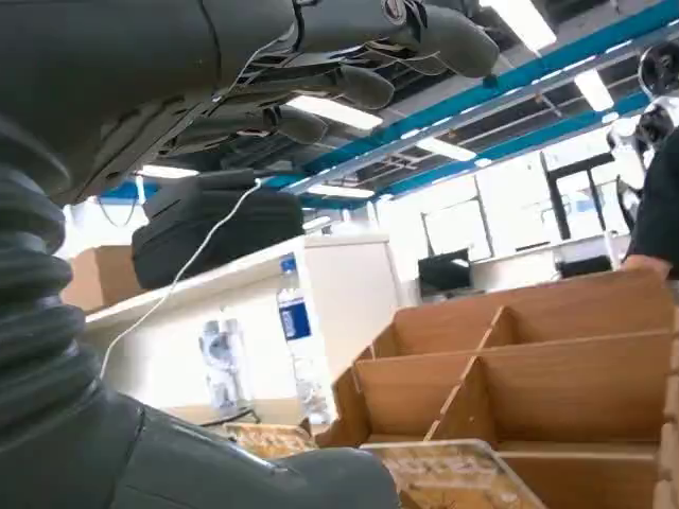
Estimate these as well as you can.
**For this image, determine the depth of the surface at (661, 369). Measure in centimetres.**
17.8 centimetres.

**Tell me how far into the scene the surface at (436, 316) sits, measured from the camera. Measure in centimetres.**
30.9 centimetres.

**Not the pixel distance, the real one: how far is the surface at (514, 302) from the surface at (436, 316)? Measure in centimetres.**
6.0 centimetres.

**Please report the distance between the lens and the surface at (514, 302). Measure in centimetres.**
26.6 centimetres.

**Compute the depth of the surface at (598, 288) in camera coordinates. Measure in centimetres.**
23.0 centimetres.

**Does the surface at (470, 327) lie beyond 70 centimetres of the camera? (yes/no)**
No.

